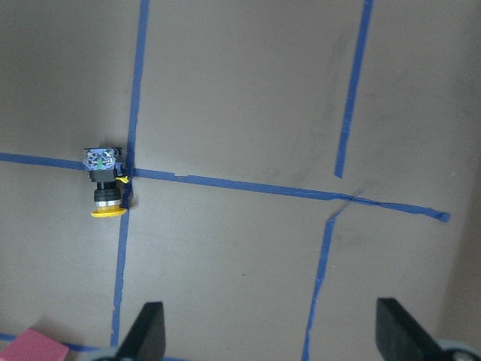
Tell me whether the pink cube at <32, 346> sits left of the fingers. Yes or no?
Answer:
Yes.
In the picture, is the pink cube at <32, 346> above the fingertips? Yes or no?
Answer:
No.
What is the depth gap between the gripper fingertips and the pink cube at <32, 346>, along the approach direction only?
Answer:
Approximately 9.6 in.
